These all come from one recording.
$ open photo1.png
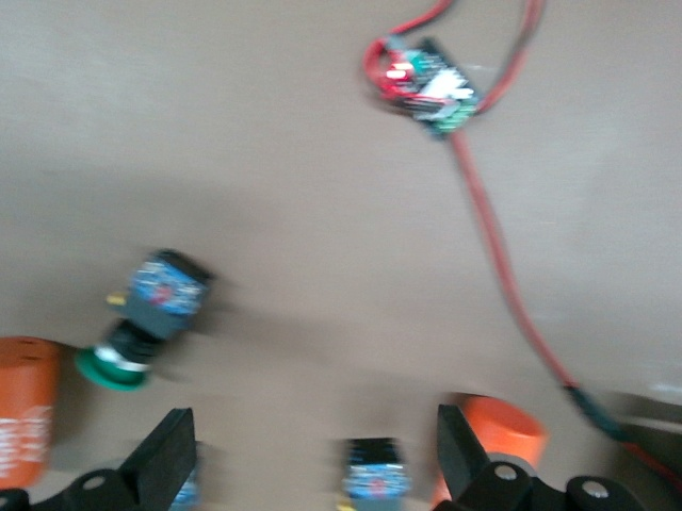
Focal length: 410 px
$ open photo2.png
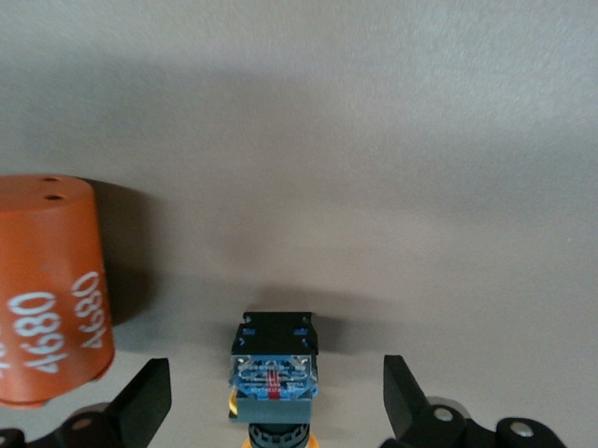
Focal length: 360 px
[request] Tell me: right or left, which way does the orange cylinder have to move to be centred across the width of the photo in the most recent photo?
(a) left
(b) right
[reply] (b)
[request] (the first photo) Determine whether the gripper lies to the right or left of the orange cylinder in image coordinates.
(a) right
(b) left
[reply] (a)
